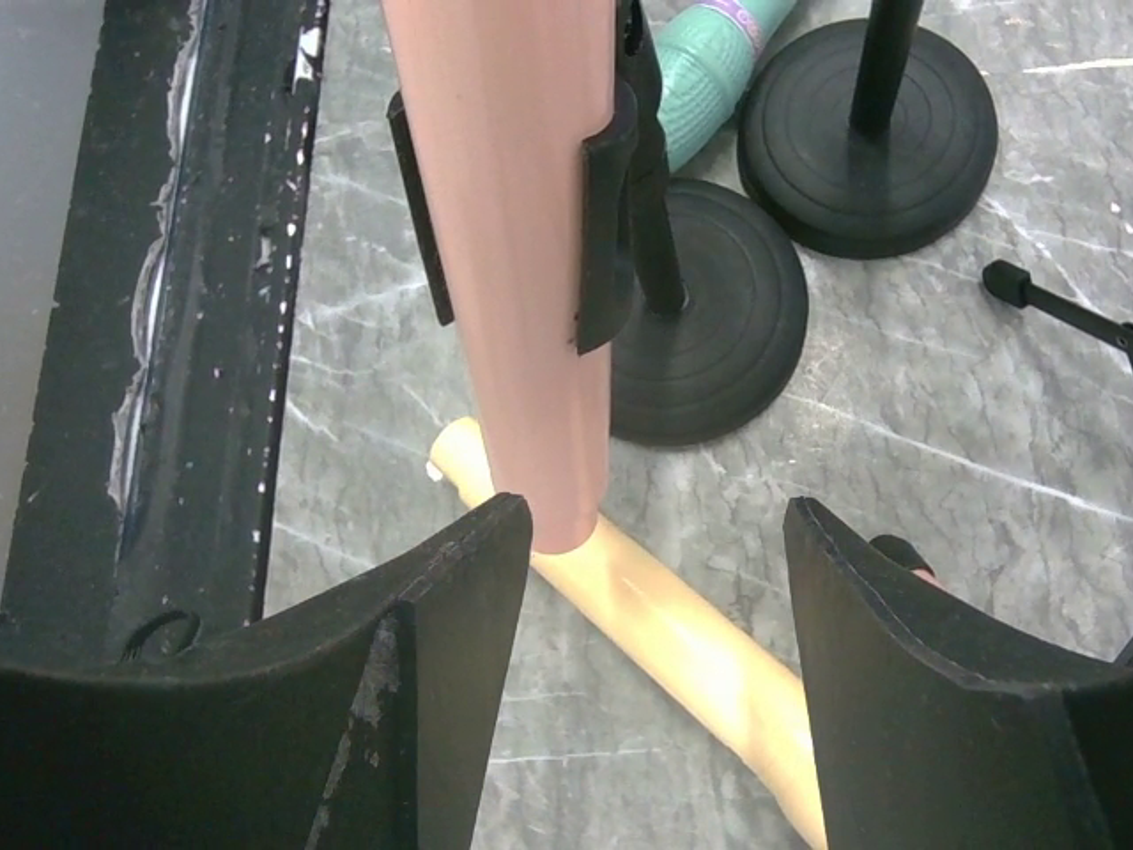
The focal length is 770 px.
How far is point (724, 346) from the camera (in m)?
0.308
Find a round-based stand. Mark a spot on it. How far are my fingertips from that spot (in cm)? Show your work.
Where the fingertips would meet: pixel (649, 518), depth ≈ 14.9 cm
Round-based stand: pixel (705, 362), depth ≈ 30.7 cm
Ahead = object depth - fingertip depth = 30.7 - 14.9 = 15.8 cm
Right of the fingertips ≈ 1.6 cm
Down from the fingertips ≈ -4.2 cm
Total distance = sqrt(ahead^2 + right^2 + down^2) = sqrt(15.8^2 + 1.6^2 + (-4.2)^2) = 16.4 cm
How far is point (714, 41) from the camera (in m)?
0.315
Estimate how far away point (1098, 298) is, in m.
0.312
